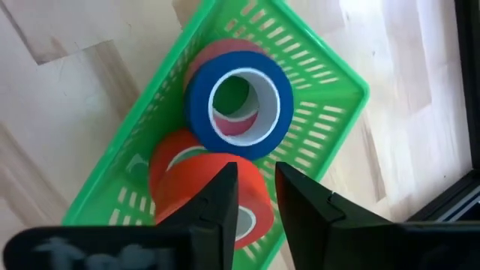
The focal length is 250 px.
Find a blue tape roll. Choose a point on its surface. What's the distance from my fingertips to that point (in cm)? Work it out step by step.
Where the fingertips would meet: pixel (262, 176), depth ≈ 10.9 cm
Blue tape roll: pixel (247, 64), depth ≈ 12.8 cm
Ahead = object depth - fingertip depth = 12.8 - 10.9 = 1.9 cm
Right of the fingertips ≈ -0.6 cm
Down from the fingertips ≈ -5.5 cm
Distance = √(ahead² + right² + down²) = √(1.9² + (-0.6)² + (-5.5)²) = 5.8 cm
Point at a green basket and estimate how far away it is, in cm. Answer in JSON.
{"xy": [112, 202], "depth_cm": 16.6}
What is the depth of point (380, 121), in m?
0.24
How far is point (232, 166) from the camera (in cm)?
10.3
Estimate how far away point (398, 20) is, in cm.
22.5
